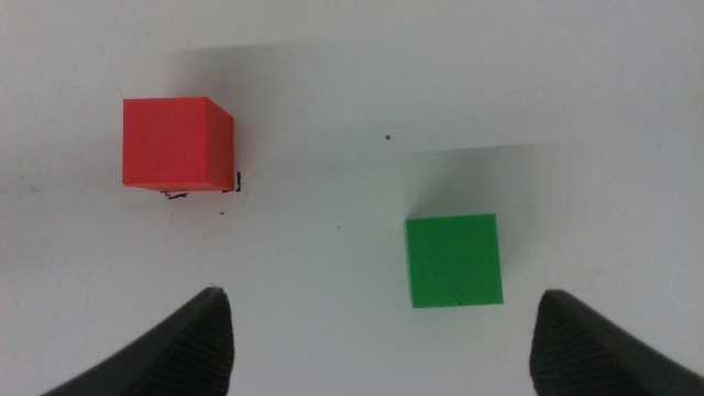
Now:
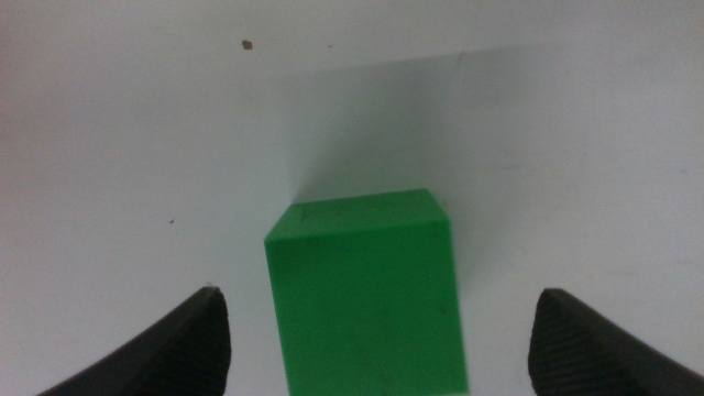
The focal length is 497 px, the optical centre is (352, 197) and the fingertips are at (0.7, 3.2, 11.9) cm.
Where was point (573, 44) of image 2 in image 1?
[562, 144]
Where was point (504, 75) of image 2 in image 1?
[524, 158]
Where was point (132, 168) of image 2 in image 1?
[321, 197]
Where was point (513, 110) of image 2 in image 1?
[528, 176]
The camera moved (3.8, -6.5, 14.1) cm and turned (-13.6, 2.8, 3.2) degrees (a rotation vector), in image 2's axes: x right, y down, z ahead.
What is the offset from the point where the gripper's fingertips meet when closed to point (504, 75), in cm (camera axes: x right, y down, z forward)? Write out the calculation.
Same point in image 1: (524, 158)
Lens distortion: small
Without the rotation = (524, 158) rotated by (13.6, -2.8, -3.2) degrees = (499, 27)
Shift in y = 27 - 75 = -48 px
Pixels from centre = 27 - 197 = -170 px
Depth = (focal length * move down - pixels from centre * move ahead) / shift = (497 * (-6.5) - (-170) * 14.1) / (-48) = (-3230.5 - (-2397)) / (-48) = -833.5 / (-48) = 17.4 cm
Right of the camera = (x - centre x) * depth / focal length = (504 - 352) * 17.4 / 497 = 5.3 cm
Down from the camera = (y - centre y) * depth / focal length = (75 - 197) * 17.4 / 497 = -4.3 cm
Offset = (right, down, depth) - fingertips = (5.3, -4.3, 17.4) - (0.7, 3.2, 11.9) = (4.6, -7.5, 5.5) cm
Is that point where the fingertips would close? no
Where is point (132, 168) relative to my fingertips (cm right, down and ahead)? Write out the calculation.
Same point in image 1: (321, 197)
Lens distortion: small
Without the rotation = (321, 197) rotated by (13.6, -2.8, -3.2) degrees = (292, 79)
Shift in x = 292 - 132 = 160 px
Pixels from centre = 292 - 352 = -60 px
Depth = (focal length * move right - pixels from centre * move ahead) / shift = (497 * 3.8 - (-60) * 14.1) / 160 = (1888.6 - (-846)) / 160 = 2734.6 / 160 = 17.1 cm
Right of the camera = (x - centre x) * depth / focal length = (132 - 352) * 17.1 / 497 = -7.6 cm
Down from the camera = (y - centre y) * depth / focal length = (168 - 197) * 17.1 / 497 = -1.0 cm
Offset = (right, down, depth) - fingertips = (-7.6, -1.0, 17.1) - (0.7, 3.2, 11.9) = (-8.3, -4.2, 5.2) cm
Is that point where the fingertips would close? no
